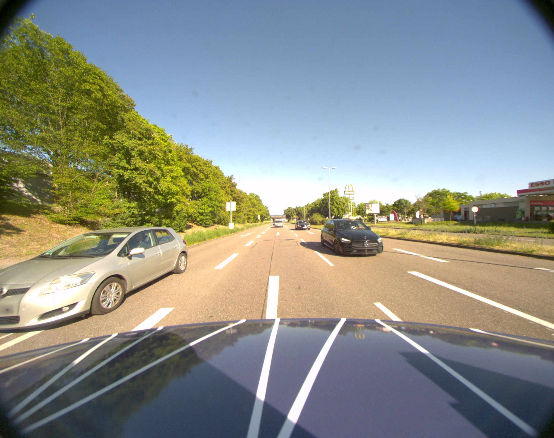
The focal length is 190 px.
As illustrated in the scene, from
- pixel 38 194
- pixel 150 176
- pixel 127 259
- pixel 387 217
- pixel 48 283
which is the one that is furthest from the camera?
pixel 387 217

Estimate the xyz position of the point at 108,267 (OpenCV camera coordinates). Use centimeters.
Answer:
(-318, 87, 364)

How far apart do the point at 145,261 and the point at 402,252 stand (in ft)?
32.9

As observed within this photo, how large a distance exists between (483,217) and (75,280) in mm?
58345

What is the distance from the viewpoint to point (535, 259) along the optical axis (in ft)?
21.8

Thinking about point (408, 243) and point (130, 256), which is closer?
point (130, 256)

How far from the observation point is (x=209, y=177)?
1166 inches

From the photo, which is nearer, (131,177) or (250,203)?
(131,177)

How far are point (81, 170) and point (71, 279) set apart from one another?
17270 millimetres

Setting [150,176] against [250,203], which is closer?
[150,176]

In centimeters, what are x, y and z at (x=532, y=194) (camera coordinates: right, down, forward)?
(4393, -452, 3356)

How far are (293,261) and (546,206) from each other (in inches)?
2034

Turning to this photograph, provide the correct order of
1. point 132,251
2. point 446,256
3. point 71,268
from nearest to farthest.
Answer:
point 71,268, point 132,251, point 446,256

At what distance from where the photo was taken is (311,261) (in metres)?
7.77

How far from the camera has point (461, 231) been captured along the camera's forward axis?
77.7 ft

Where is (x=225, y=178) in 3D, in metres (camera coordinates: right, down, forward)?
(-12.44, -10.09, 45.99)

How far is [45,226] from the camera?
1058cm

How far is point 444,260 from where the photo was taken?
731 centimetres

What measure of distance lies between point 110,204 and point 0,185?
4.17m

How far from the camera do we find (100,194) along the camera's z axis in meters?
15.6

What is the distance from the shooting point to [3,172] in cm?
1009

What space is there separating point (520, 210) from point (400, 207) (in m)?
33.0

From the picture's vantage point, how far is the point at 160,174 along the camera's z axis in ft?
43.9
